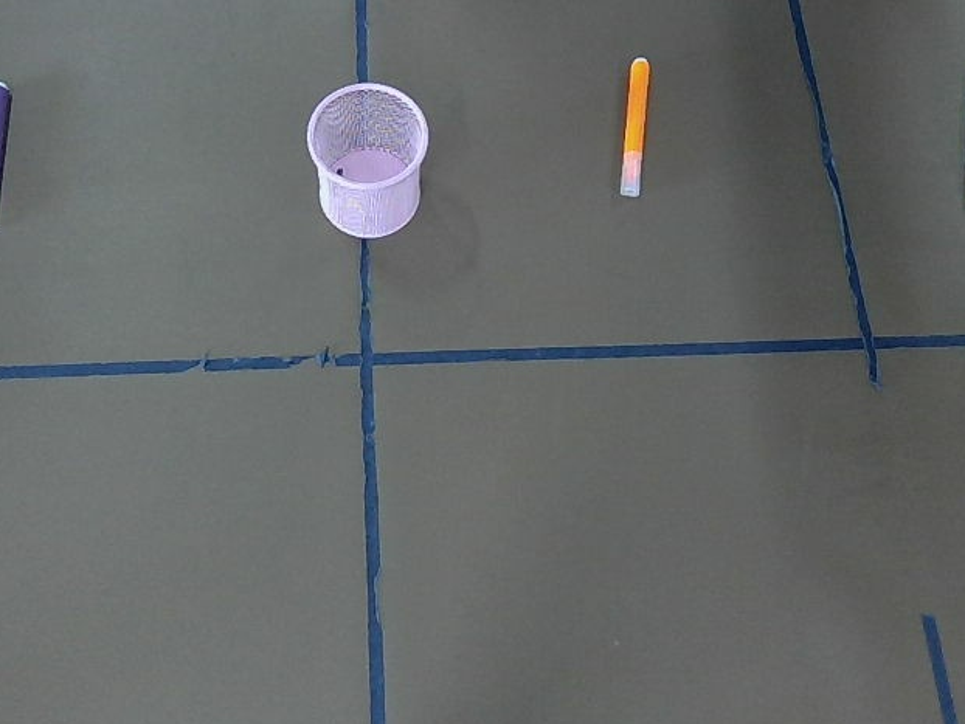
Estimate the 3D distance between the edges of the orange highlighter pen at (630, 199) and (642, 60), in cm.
13.2
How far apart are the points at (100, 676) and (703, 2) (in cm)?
74.8
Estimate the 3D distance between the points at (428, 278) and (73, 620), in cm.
36.0
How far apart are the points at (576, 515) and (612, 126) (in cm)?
33.4
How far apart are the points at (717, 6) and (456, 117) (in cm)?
27.1
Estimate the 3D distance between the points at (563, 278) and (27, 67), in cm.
49.5
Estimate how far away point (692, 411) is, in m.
0.830
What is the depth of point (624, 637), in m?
0.757
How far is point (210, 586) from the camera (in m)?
0.762
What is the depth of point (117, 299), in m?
0.846
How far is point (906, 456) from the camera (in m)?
0.818
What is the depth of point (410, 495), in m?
0.791
